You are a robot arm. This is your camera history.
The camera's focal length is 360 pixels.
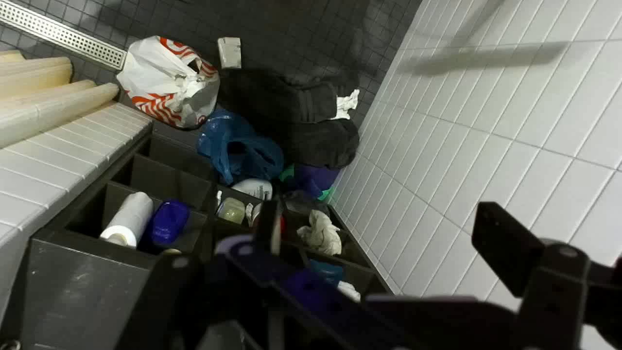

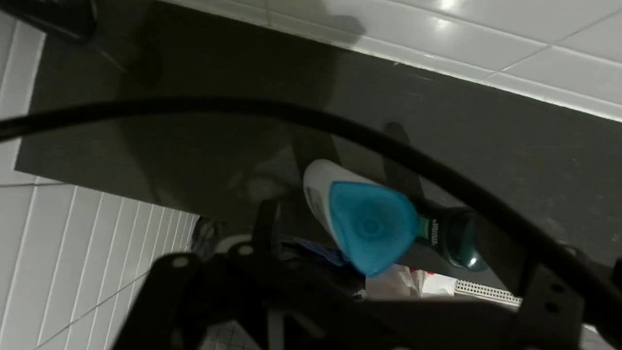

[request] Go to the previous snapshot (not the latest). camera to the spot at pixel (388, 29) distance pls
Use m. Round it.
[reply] I'd say 1.6 meters.
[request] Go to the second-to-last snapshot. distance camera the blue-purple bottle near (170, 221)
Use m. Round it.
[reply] Roughly 0.8 meters from the viewpoint.
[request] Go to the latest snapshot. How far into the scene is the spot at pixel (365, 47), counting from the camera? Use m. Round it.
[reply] The spot at pixel (365, 47) sits about 0.4 meters away.
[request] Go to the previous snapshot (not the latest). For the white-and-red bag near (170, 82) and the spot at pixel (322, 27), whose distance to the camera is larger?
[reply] The spot at pixel (322, 27).
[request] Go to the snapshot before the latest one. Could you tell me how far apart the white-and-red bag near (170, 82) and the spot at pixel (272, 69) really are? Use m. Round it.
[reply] 0.4 meters
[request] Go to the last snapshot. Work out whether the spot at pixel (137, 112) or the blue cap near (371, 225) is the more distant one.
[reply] The spot at pixel (137, 112) is further away.
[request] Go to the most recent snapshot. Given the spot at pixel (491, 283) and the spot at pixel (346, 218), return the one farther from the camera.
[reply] Probably the spot at pixel (491, 283).
